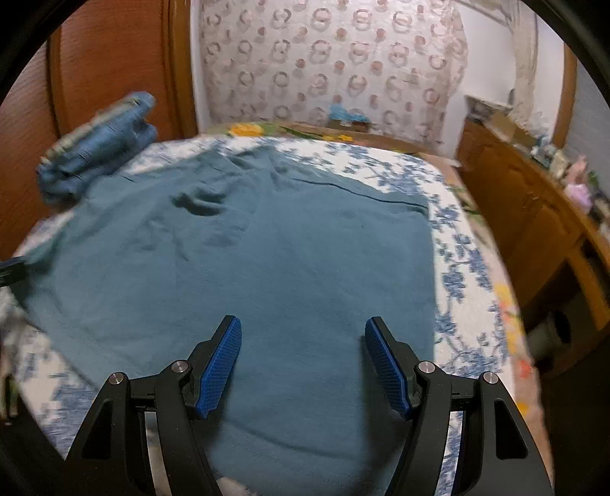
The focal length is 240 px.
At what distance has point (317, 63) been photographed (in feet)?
4.645

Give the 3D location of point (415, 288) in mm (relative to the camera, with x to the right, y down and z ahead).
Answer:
(88, 20, 169)

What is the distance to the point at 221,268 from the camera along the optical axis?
7.00 inches

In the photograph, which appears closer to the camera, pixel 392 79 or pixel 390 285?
pixel 390 285

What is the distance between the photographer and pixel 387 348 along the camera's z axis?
94 mm

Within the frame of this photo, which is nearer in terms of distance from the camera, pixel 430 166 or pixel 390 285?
pixel 390 285

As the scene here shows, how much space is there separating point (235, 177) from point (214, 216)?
0.245 ft

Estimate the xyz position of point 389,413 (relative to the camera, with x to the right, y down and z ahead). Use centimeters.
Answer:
(4.8, 8.3, 10.5)

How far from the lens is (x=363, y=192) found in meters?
0.258

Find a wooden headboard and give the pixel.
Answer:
(107, 69)

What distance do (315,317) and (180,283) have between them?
4.18 inches

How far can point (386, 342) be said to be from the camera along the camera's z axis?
0.318 ft

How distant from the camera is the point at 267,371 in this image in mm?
126

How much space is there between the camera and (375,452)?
9.0 centimetres

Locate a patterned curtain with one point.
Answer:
[332, 61]

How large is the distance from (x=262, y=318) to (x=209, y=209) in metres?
0.137

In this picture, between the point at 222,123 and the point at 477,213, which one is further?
the point at 222,123

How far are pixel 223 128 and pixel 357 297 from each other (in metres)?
1.438

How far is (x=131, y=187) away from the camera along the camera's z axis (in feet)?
0.890
